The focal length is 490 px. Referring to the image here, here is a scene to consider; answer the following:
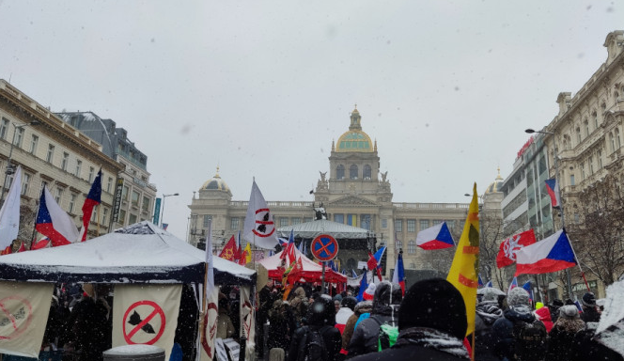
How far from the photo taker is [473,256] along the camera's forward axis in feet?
13.0

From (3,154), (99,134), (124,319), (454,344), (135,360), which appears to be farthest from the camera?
(99,134)

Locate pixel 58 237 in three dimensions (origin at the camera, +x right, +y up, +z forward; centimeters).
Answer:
(-532, -120, 1047)

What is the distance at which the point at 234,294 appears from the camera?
42.7ft

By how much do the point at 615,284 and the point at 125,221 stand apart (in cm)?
5928

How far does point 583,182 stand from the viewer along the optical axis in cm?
3836

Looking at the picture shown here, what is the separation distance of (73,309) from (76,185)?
41.5m

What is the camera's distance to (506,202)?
6968cm

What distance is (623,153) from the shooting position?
30.2 metres

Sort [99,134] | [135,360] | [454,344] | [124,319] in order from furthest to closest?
1. [99,134]
2. [124,319]
3. [135,360]
4. [454,344]

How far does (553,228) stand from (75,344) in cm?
4167

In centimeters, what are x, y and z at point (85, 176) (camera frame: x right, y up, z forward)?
(-2124, 39, 4680)

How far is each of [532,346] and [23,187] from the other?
134 feet

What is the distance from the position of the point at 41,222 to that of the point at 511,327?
9.10m

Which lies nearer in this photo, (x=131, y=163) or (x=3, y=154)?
(x=3, y=154)

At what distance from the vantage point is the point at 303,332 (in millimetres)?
5603

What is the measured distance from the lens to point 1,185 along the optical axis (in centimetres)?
3515

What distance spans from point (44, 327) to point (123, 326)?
1.28 m

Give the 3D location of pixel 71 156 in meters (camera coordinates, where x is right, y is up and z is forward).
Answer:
(-21.57, 2.14, 44.80)

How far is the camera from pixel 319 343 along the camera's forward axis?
5393mm

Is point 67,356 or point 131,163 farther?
point 131,163

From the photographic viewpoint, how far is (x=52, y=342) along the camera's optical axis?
29.2 feet
